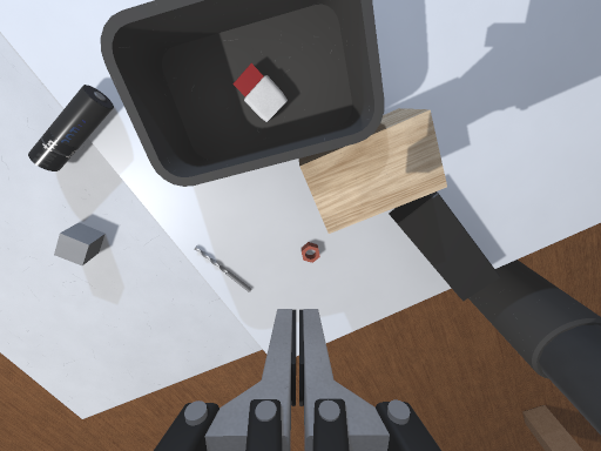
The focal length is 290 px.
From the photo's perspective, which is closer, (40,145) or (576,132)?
(40,145)

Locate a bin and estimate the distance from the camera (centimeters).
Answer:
(200, 66), 20.6 centimeters

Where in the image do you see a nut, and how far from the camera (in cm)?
[312, 256], 27.0 cm

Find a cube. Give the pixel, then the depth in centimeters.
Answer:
[79, 243], 23.8 centimeters

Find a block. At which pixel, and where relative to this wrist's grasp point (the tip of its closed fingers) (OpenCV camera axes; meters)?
(377, 170), offset (0.052, -0.073, 0.085)

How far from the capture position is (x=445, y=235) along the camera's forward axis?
0.793 ft

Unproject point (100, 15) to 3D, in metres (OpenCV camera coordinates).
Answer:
(-0.137, -0.143, 0.195)

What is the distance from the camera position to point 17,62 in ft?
0.68

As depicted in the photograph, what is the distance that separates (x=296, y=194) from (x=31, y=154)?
0.657ft

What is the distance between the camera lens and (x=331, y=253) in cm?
27.4

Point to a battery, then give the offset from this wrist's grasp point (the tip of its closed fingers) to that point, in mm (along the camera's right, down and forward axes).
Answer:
[71,128], offset (-162, -106, 100)

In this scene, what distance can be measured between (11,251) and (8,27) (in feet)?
0.61

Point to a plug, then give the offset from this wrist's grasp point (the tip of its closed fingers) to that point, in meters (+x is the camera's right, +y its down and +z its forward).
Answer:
[260, 93], offset (-0.027, -0.130, 0.096)

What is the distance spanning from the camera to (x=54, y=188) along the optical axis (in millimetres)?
242

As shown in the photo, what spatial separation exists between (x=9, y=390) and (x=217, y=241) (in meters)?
1.96

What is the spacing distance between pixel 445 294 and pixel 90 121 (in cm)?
139.6

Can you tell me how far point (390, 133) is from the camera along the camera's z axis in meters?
0.18

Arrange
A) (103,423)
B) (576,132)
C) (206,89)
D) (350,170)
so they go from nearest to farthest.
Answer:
(350,170), (206,89), (576,132), (103,423)

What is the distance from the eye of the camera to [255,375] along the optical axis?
1.44 m

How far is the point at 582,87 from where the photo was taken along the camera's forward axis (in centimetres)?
22.4

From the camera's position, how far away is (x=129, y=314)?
0.30 m

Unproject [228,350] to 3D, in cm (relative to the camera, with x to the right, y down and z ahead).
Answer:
(-8.1, 14.0, 32.1)
